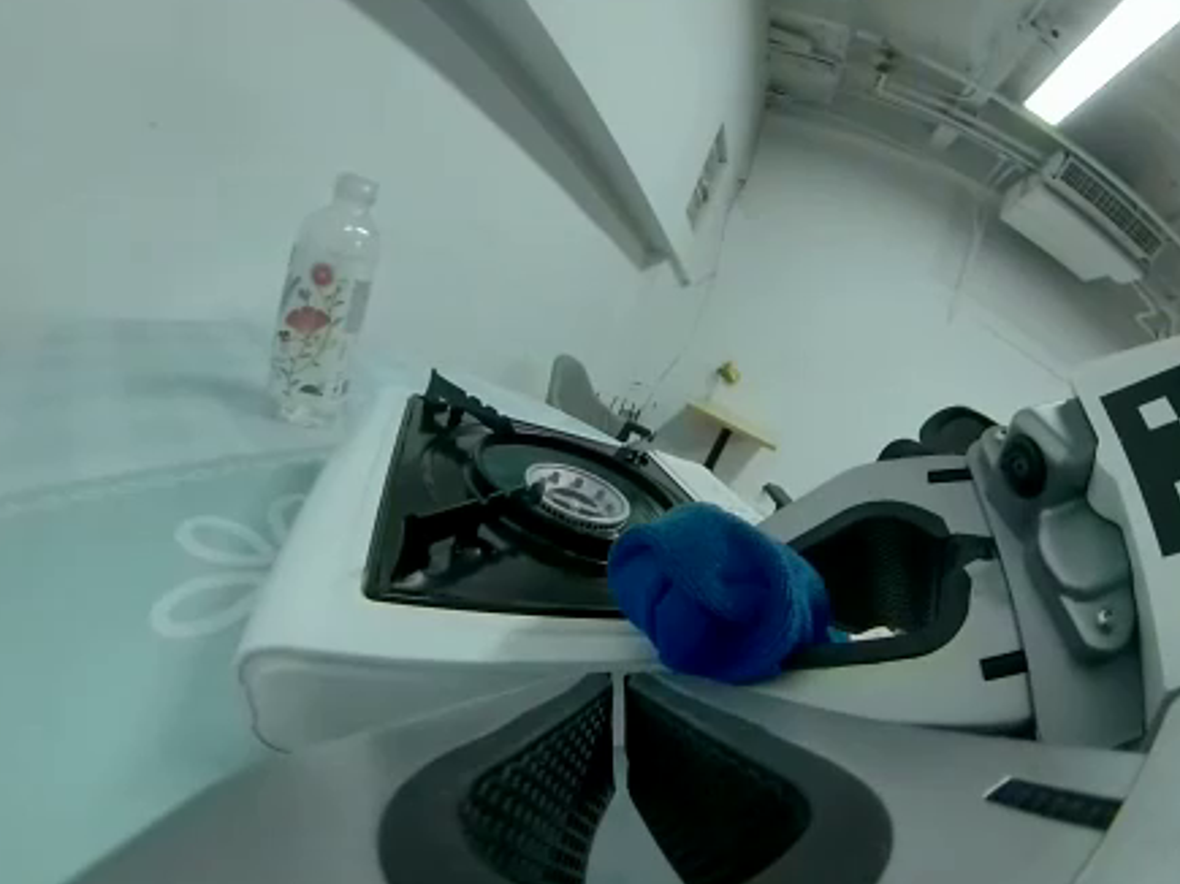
> Ignore everything else; how wide is the cloth at (714, 587)? Report lengths in cm. No need to be exact.
5 cm.
> Depth estimate for the cloth at (714, 587), please. Report lengths in cm. No need to be exact.
10 cm.
